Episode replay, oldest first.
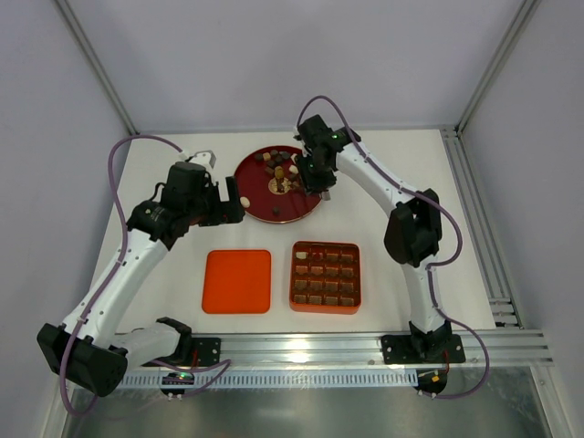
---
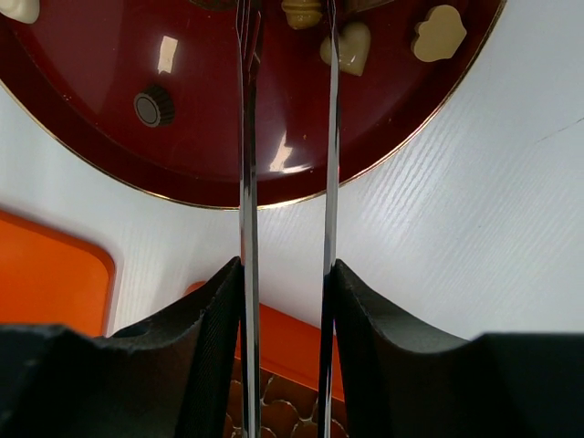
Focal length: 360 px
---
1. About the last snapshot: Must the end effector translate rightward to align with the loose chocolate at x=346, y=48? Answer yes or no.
yes
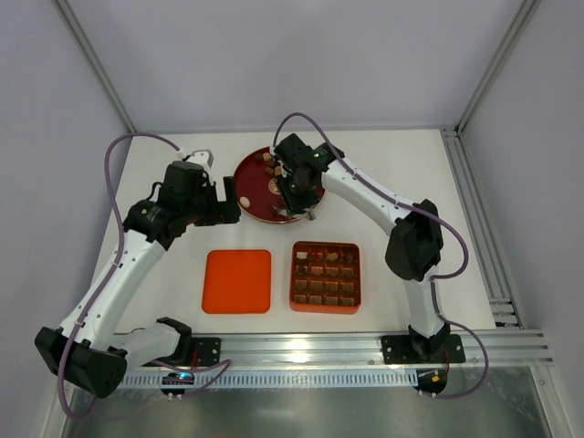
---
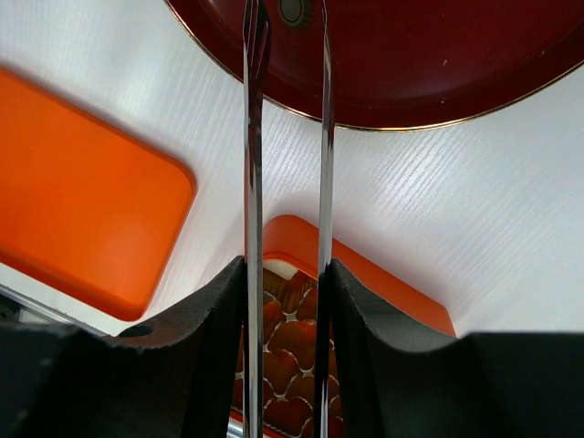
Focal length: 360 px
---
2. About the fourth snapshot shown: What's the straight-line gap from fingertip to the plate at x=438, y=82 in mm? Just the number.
156
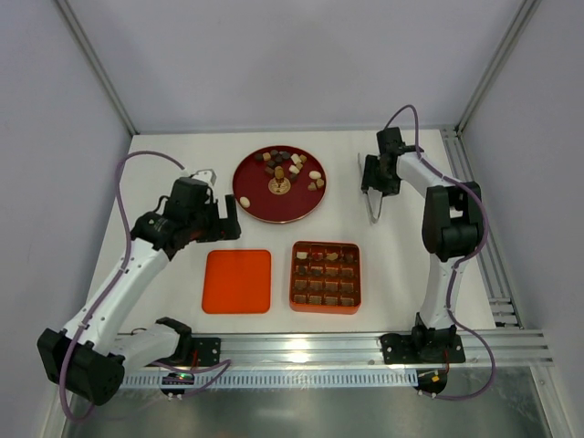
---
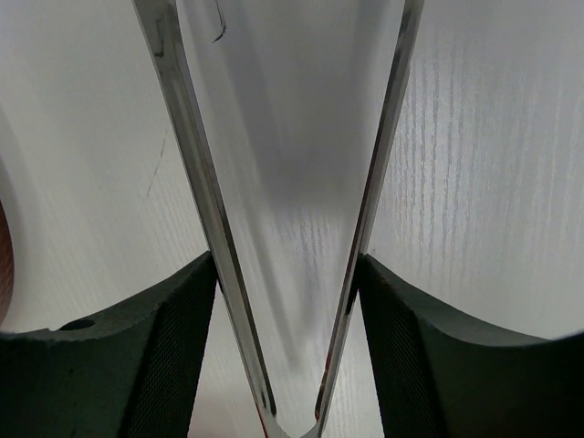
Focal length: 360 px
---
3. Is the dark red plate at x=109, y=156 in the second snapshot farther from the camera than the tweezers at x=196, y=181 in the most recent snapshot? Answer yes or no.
yes
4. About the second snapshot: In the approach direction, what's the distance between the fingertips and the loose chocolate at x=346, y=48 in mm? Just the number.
115
